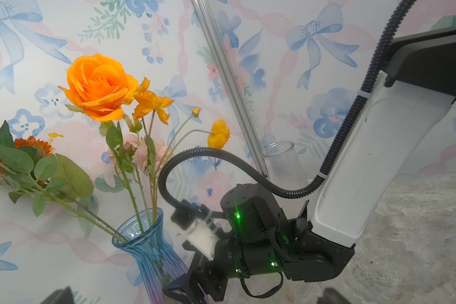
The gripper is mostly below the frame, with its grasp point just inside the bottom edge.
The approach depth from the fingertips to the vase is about 10.5 in.
